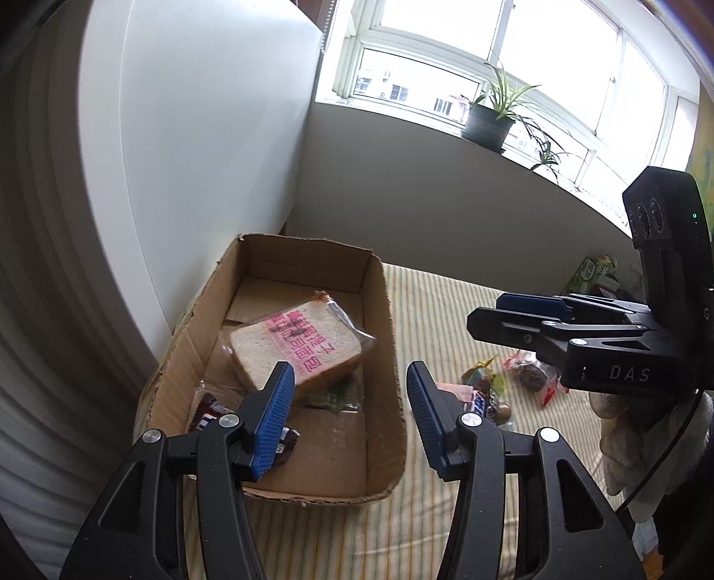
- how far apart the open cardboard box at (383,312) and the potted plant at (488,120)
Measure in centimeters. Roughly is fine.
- approx 68 cm
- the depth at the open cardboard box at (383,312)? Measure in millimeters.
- The camera is 256 mm from the open cardboard box at (383,312).
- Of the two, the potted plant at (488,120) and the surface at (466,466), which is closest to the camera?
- The surface at (466,466), I think.
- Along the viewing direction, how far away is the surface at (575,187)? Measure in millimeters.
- The camera is 1230 mm from the surface at (575,187).
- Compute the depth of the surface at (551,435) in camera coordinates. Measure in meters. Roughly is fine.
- It's about 0.06 m away.
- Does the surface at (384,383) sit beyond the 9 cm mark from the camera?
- Yes.
